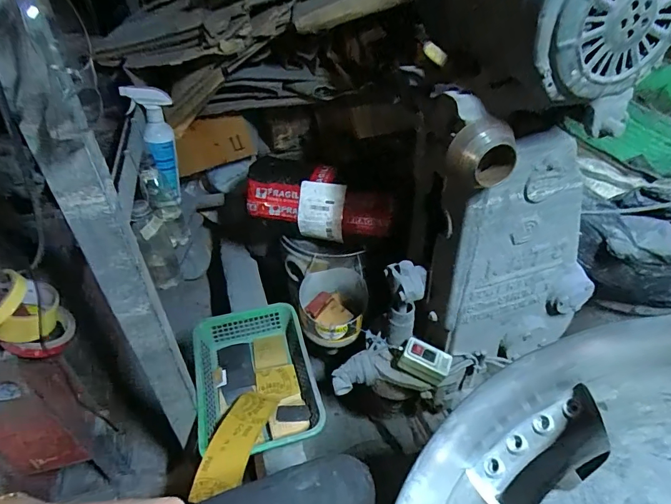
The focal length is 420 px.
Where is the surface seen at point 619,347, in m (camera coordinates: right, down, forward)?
(0.257, 0.086, 0.381)

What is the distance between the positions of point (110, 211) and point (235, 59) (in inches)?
19.26

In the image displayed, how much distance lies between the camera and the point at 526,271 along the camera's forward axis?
68.1cm

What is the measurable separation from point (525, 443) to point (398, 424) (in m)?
0.490

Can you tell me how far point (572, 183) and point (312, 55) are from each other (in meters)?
0.610

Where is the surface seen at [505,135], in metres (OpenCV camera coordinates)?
(0.190, -0.130, 0.471)

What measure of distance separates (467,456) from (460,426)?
0.035 m

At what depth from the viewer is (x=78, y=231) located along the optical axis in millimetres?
485

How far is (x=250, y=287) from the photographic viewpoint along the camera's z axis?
1.128 meters

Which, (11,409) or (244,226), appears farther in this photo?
(244,226)

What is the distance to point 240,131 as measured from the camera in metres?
1.012

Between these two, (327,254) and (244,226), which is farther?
(244,226)

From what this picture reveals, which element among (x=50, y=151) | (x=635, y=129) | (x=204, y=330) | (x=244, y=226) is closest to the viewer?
(x=50, y=151)

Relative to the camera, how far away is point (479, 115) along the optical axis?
483 millimetres

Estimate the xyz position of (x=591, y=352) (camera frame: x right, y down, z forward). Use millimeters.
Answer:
(240, 94, 394)

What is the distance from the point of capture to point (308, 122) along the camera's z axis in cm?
103.5

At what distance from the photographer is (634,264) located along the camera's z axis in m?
0.724

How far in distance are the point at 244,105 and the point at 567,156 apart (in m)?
0.688

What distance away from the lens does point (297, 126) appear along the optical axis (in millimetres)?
1054

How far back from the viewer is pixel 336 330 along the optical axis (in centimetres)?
84.4

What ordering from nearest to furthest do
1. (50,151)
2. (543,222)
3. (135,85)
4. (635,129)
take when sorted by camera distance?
(50,151)
(543,222)
(635,129)
(135,85)

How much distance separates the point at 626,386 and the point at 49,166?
23.69 inches
